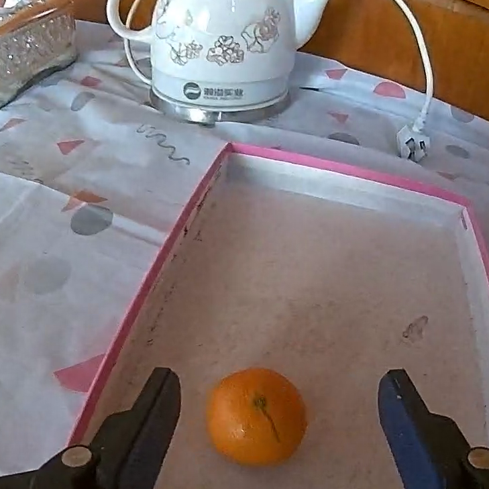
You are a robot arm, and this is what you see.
If the only one of the white kettle at x=227, y=30 and the orange at x=256, y=414 left unmoved is the one nearest the lens, is the white kettle at x=227, y=30 left unmoved? Return JSON.
=> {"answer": "no"}
Is the pixel column number of the shallow pink-rimmed rectangular tray at x=331, y=275 lower than that of the image's centre column? Return JSON.
=> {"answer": "no"}
Judging sizes from this photo as if everything were the same distance away, would you overestimate or underestimate the size of the white kettle at x=227, y=30 relative to the orange at x=256, y=414? Return JSON.
=> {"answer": "underestimate"}
